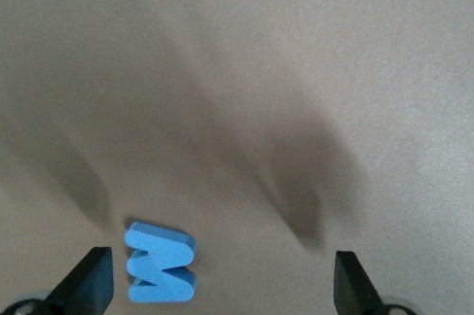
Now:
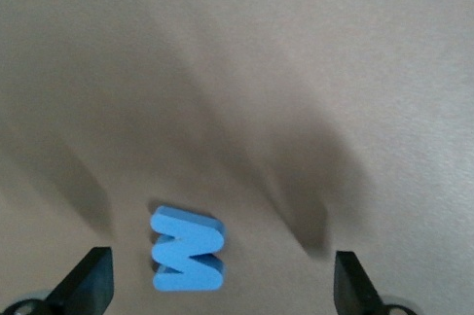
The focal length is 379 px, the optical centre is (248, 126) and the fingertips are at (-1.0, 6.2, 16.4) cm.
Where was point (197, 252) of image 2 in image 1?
[169, 265]
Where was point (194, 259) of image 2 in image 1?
[167, 272]
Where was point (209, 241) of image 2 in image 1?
[181, 255]
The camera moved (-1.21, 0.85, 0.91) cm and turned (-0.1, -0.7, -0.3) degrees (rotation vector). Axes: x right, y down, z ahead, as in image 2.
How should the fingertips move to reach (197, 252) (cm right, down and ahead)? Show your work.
In image 1: (169, 265)
Lens distortion: small
Without the rotation = (169, 265) rotated by (0.1, 0.7, 0.3) degrees = (173, 264)
Parallax in x = 173 - 197 = -24 px
Pixels from centre = 173 - 248 = -75 px
Depth = (focal length * move right - pixels from centre * move ahead) / parallax = (379 * (-1.21) - (-75) * 0.91) / (-24) = (-458.59 - (-68.25)) / (-24) = -390.34 / (-24) = 16.3 cm
Right of the camera = (x - centre x) * depth / focal length = (197 - 248) * 16.3 / 379 = -2.2 cm
Down from the camera = (y - centre y) * depth / focal length = (252 - 126) * 16.3 / 379 = 5.4 cm
From the fingertips = (right, down, depth) - fingertips = (-2.2, 5.4, 16.3) - (-1.0, 6.2, 16.4) = (-1.2, -0.8, -0.1) cm
Between the fingers? yes
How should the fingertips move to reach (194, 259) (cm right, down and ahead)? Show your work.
In image 1: (167, 272)
Lens distortion: small
Without the rotation = (167, 272) rotated by (0.1, 0.7, 0.3) degrees = (171, 270)
Parallax in x = 171 - 194 = -23 px
Pixels from centre = 171 - 248 = -77 px
Depth = (focal length * move right - pixels from centre * move ahead) / parallax = (379 * (-1.21) - (-77) * 0.91) / (-23) = (-458.59 - (-70.07)) / (-23) = -388.52 / (-23) = 16.9 cm
Right of the camera = (x - centre x) * depth / focal length = (194 - 248) * 16.9 / 379 = -2.4 cm
Down from the camera = (y - centre y) * depth / focal length = (259 - 126) * 16.9 / 379 = 5.9 cm
From the fingertips = (right, down, depth) - fingertips = (-2.4, 5.9, 16.9) - (-1.0, 6.2, 16.4) = (-1.4, -0.3, 0.5) cm
Between the fingers? yes
